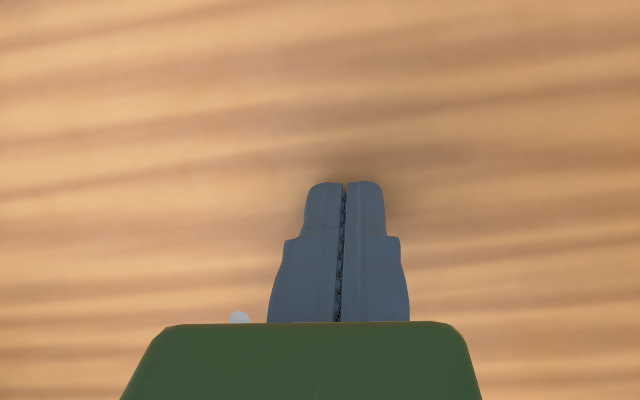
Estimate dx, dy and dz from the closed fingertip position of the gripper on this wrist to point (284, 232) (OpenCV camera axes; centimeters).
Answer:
(-2.1, 1.0, 0.6)

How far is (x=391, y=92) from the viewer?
0.516ft

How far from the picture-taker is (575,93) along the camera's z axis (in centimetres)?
15.3

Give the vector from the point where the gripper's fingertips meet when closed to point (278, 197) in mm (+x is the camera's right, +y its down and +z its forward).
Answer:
(-23, -2, 3)

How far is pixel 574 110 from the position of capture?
154 mm

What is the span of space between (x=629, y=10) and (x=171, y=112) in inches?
5.54

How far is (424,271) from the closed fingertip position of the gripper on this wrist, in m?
0.036

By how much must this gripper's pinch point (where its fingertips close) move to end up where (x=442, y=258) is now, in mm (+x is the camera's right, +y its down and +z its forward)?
(33, 18, 4)

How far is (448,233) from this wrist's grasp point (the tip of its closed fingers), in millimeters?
36

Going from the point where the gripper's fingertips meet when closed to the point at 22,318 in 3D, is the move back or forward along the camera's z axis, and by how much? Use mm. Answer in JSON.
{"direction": "forward", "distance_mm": 27}

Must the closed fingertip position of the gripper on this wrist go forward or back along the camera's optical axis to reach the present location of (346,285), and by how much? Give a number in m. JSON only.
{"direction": "back", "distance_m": 0.057}

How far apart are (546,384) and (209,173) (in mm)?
142

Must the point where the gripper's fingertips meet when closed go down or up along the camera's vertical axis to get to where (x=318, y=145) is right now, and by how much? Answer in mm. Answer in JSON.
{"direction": "up", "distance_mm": 19}

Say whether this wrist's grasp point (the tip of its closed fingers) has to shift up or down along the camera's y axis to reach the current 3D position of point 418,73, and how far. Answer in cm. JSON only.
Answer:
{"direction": "up", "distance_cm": 4.0}

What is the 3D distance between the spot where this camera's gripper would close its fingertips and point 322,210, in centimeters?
2.4

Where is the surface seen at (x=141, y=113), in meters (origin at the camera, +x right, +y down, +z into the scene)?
(-0.059, -0.028, 0.166)

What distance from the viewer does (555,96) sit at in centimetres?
15.3

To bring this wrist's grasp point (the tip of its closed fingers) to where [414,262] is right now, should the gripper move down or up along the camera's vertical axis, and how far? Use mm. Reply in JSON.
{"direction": "down", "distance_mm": 20}

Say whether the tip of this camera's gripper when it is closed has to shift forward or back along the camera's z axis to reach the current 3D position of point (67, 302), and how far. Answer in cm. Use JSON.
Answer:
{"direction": "forward", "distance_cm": 2.3}

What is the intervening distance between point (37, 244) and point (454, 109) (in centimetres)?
15.4
